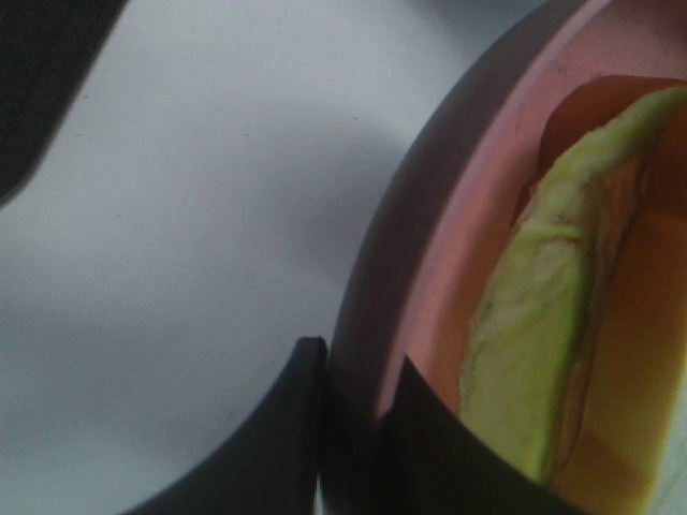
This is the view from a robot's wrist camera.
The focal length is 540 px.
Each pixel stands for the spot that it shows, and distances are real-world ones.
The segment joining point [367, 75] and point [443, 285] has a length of 20 cm.
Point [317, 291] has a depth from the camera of 31 cm.
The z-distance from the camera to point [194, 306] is 27 cm.
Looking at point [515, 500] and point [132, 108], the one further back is point [132, 108].
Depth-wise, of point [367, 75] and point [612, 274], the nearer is point [612, 274].
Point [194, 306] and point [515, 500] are 23 cm apart.
